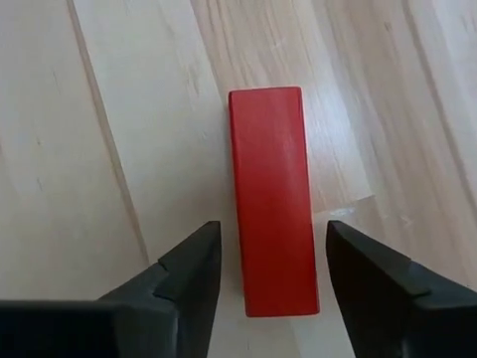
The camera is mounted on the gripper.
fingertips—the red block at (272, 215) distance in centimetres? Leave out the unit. 0.9
